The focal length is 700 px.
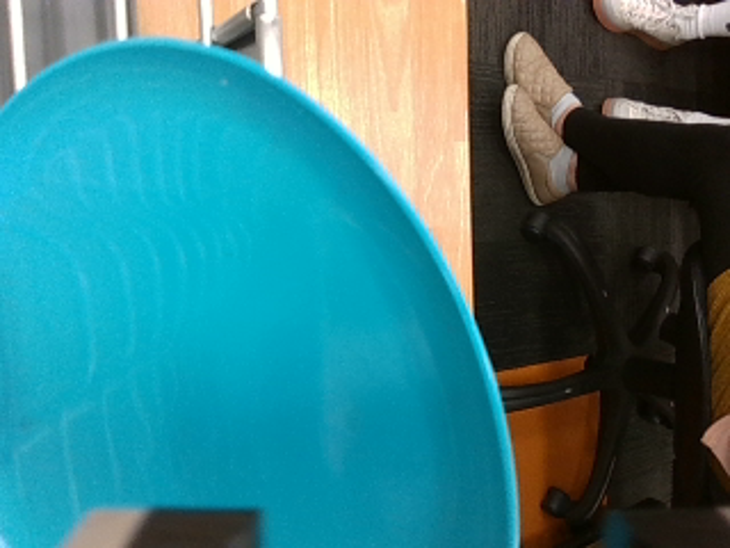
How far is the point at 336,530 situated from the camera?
16.3cm

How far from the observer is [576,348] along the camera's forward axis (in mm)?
1498

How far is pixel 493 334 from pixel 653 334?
0.31 m

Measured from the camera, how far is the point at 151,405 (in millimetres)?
188

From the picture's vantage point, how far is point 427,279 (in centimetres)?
14.2

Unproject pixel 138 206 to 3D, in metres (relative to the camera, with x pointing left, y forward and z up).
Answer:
(0.062, 0.181, 0.017)

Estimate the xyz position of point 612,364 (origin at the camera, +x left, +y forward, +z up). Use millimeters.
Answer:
(-454, 1351, -176)

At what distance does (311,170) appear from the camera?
6.06 inches

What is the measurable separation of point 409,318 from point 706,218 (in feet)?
3.23

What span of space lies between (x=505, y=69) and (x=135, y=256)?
4.140 feet

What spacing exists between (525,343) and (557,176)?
34.0 centimetres

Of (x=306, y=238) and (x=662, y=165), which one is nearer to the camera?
(x=306, y=238)

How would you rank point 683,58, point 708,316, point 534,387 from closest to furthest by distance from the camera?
1. point 708,316
2. point 534,387
3. point 683,58

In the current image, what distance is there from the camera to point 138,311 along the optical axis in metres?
0.19

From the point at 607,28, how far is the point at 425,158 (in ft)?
4.34

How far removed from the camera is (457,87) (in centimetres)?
36.3

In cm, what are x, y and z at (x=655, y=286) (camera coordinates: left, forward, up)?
(-65.4, 164.6, -3.2)

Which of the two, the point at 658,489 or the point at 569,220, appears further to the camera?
the point at 658,489

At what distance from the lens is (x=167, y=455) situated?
18.7 centimetres

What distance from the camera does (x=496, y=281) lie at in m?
1.37

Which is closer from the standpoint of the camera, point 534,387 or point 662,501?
point 534,387

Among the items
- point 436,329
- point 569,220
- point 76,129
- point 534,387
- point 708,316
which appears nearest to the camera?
point 436,329

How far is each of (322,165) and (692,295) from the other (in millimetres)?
974
